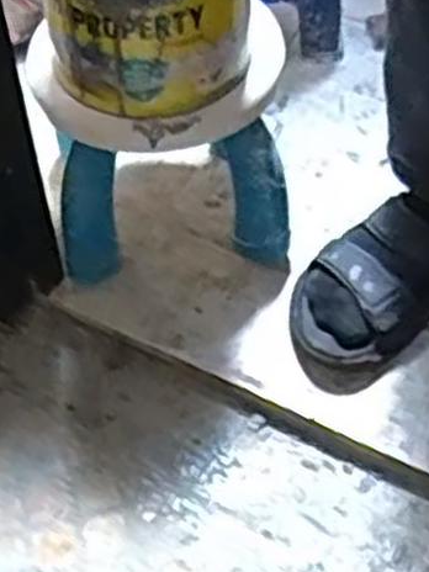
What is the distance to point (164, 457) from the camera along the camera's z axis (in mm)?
885

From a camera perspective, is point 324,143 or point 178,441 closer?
point 178,441

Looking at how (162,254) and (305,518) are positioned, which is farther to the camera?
(162,254)

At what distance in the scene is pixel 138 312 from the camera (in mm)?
950

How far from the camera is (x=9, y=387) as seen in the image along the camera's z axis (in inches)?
36.36

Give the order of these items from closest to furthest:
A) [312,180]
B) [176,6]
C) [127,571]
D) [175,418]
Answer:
[176,6] → [127,571] → [175,418] → [312,180]

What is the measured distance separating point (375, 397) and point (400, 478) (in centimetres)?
7.3

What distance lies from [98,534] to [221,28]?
17.07 inches

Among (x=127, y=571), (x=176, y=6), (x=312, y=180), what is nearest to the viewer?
(x=176, y=6)

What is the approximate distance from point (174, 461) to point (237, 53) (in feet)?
1.189

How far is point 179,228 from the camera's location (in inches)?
39.45

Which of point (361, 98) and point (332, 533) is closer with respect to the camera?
point (332, 533)

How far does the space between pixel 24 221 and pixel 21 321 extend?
9.7 centimetres

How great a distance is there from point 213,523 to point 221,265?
0.259m

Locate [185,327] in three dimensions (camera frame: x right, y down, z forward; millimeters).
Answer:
(-28, 39, 938)

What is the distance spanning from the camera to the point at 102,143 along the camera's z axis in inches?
33.35

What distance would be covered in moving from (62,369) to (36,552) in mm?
180

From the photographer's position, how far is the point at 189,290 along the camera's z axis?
3.138 ft

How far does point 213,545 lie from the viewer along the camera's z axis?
836mm

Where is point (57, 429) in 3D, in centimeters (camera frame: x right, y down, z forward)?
(-14.7, 13.4, 91.2)

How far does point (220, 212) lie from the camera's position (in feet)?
3.398

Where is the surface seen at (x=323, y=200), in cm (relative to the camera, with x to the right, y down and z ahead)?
(11.4, -9.0, 103.7)

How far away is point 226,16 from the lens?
2.550 feet
